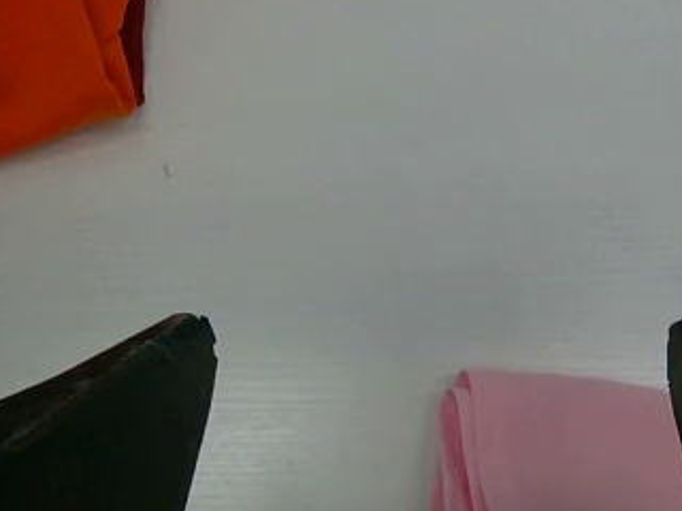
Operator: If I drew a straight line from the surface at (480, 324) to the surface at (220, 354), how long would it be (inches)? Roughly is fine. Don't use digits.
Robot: five inches
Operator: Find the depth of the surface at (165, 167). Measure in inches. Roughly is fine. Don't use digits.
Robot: sixteen inches
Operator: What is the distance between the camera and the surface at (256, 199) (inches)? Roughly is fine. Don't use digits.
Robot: sixteen inches
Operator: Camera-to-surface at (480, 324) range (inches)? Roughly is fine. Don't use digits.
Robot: fifteen inches
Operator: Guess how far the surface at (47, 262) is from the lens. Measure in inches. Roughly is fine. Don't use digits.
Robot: sixteen inches
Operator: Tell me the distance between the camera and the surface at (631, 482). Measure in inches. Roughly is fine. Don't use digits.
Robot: fourteen inches
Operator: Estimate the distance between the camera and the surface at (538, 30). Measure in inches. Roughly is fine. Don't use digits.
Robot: seventeen inches
